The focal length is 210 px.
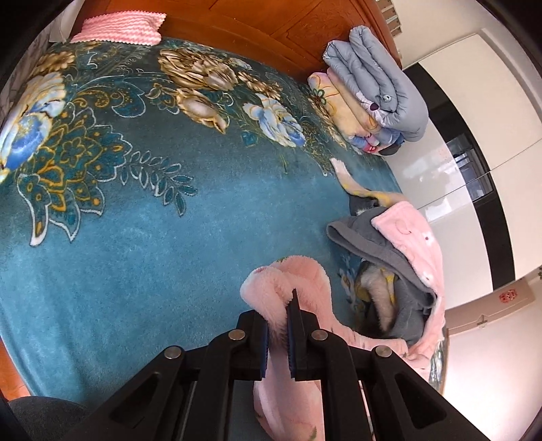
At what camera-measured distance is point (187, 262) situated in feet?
0.653

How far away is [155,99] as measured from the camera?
23.9 centimetres

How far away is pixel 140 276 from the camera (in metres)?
0.160

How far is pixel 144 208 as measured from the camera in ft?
0.605

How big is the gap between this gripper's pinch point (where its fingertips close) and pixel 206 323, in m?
0.100

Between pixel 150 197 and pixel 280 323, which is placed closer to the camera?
pixel 280 323

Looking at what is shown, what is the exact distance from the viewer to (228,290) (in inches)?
8.57

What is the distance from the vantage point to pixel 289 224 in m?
0.333

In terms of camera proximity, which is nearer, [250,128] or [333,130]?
[250,128]

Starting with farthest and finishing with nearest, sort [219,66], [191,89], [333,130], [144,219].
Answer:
[333,130] > [219,66] > [191,89] > [144,219]

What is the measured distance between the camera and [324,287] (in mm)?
131

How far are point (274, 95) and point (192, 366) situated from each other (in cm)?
64.8

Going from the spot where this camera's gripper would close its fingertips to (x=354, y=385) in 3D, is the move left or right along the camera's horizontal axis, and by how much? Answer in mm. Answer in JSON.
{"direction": "right", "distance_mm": 24}

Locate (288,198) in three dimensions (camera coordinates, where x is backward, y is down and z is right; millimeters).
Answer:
(-360, -70, 26)

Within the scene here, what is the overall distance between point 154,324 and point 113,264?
6.6 cm

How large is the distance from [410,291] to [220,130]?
1.396ft

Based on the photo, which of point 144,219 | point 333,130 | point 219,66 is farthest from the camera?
point 333,130

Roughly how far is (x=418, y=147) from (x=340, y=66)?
1089 millimetres

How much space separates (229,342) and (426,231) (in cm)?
47.3

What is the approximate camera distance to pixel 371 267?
378mm

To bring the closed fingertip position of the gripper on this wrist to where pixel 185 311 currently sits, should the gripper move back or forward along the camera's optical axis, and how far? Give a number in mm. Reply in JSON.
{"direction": "forward", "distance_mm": 47}

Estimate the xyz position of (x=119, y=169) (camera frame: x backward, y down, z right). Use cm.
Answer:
(-17.3, -7.6, -17.0)

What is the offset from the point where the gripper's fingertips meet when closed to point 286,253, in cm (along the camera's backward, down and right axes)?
(-17.3, -1.3, 1.9)

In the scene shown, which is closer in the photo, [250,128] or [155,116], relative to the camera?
[155,116]

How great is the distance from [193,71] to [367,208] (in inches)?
20.28

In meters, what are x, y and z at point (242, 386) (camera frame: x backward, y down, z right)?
(-0.178, 0.156, -0.033)

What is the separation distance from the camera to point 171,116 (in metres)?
0.251
